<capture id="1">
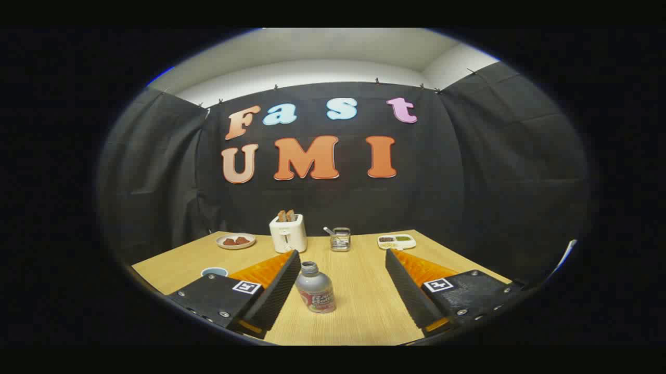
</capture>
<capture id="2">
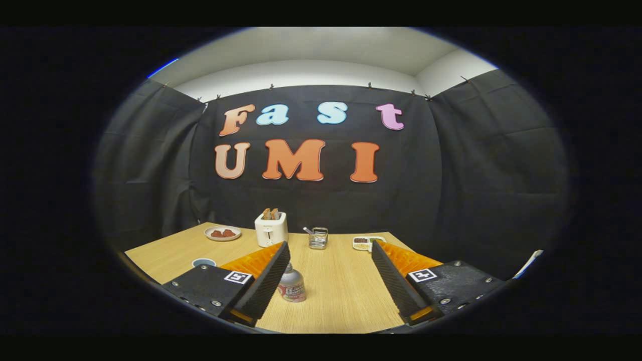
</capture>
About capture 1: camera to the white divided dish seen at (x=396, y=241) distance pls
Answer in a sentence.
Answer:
The white divided dish seen at (x=396, y=241) is at a depth of 71.3 cm.
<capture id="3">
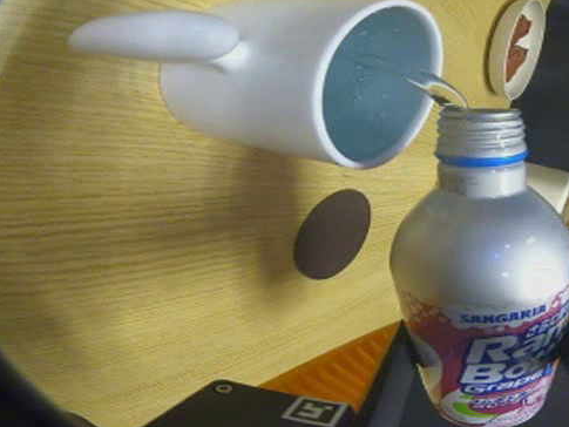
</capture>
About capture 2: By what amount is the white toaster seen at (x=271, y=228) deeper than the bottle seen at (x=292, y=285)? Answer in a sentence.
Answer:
Behind the bottle seen at (x=292, y=285), at a greater camera distance, sits the white toaster seen at (x=271, y=228), by 37.2 cm.
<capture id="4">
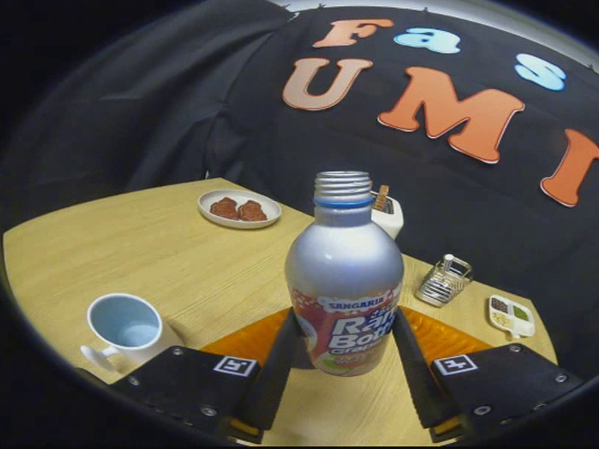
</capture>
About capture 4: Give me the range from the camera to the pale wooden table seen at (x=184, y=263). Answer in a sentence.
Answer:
From the look of it, the pale wooden table seen at (x=184, y=263) is 37.8 cm from the camera.
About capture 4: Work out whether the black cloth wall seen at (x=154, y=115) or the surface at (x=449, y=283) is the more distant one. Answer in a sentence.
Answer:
Given the black cloth wall seen at (x=154, y=115) and the surface at (x=449, y=283), the farther one from the lens is the black cloth wall seen at (x=154, y=115).
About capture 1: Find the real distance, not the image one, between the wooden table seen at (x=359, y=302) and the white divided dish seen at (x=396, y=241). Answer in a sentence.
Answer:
The vector from the wooden table seen at (x=359, y=302) to the white divided dish seen at (x=396, y=241) has a length of 43.8 cm.
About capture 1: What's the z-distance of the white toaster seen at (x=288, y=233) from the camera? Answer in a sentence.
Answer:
The distance between the lens and the white toaster seen at (x=288, y=233) is 64.1 cm.
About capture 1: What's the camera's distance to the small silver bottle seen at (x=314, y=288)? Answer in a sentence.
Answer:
The camera is separated from the small silver bottle seen at (x=314, y=288) by 25.7 cm.
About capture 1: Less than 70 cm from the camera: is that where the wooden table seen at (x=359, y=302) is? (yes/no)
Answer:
Yes
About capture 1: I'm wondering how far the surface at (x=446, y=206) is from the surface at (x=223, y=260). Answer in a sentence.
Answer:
The actual distance between the surface at (x=223, y=260) and the surface at (x=446, y=206) is close to 126.8 cm.
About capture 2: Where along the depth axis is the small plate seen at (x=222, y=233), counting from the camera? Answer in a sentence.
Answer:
The small plate seen at (x=222, y=233) lies at roughly 75.3 cm from the camera.
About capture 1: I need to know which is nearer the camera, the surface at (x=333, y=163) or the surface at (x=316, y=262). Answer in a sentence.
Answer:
Between the surface at (x=333, y=163) and the surface at (x=316, y=262), the lens is nearest to the surface at (x=316, y=262).
